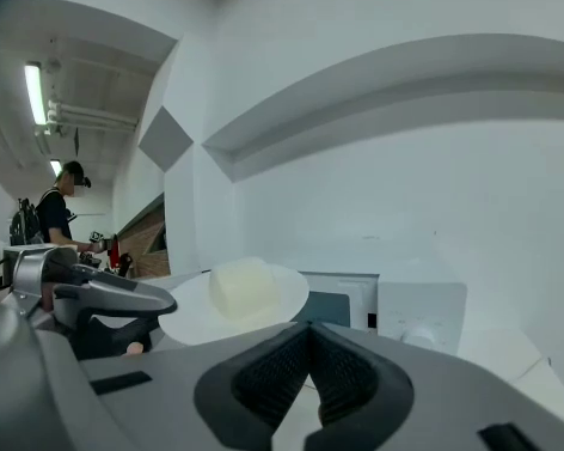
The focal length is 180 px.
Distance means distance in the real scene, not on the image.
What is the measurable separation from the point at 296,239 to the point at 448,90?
2.198 ft

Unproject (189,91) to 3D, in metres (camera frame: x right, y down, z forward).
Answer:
(-0.434, -0.588, 0.681)

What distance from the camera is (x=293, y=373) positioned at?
0.080 m

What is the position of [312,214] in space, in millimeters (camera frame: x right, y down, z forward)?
(99, -36, 583)

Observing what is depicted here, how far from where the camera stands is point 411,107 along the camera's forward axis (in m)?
0.373

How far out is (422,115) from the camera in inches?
14.04

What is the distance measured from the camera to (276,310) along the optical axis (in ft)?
0.524

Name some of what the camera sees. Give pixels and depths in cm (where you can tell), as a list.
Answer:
- person [60, 213]
- plate [191, 314]: 15.5 cm

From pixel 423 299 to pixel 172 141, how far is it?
3.303 feet

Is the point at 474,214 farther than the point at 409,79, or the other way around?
the point at 409,79

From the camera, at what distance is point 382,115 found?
427 millimetres

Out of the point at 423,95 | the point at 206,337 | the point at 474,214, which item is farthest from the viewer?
the point at 423,95

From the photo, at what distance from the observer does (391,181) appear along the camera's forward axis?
1.390ft

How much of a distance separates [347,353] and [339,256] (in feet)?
1.580

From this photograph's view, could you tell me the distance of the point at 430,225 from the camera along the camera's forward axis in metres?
0.360

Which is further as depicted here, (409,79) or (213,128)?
(213,128)

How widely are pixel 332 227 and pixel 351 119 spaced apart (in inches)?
13.84

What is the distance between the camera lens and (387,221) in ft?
1.418
